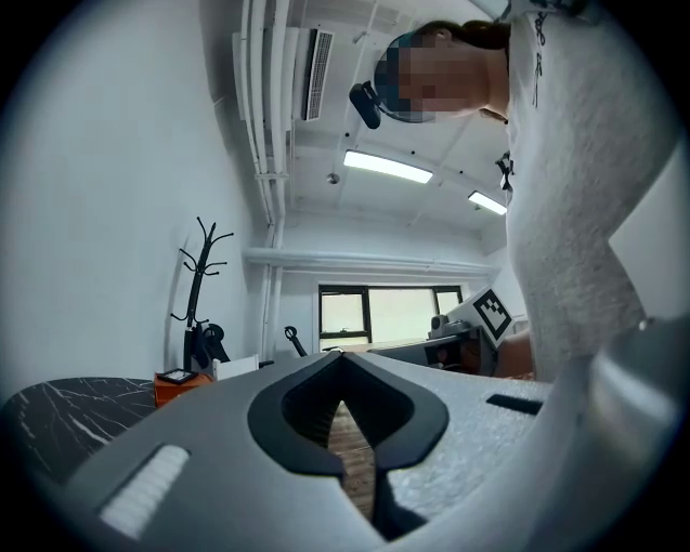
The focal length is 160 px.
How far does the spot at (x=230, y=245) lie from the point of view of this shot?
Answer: approximately 168.3 cm
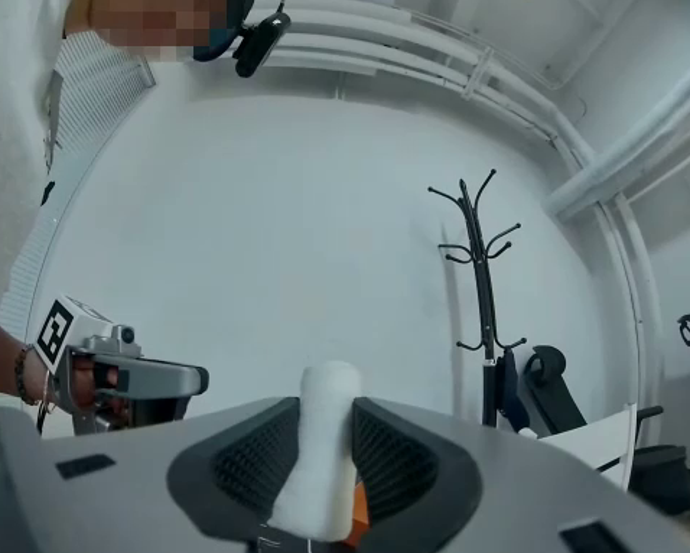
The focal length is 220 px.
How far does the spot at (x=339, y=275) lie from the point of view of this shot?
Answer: approximately 87.4 cm
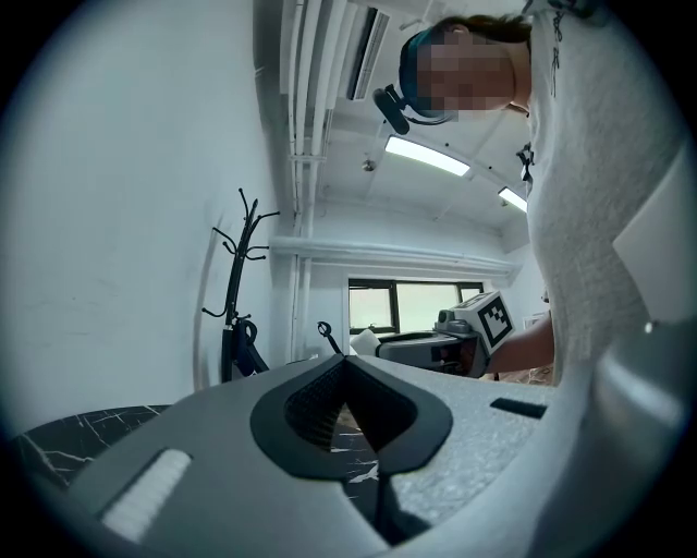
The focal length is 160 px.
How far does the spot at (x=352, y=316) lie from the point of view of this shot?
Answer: approximately 273.7 cm
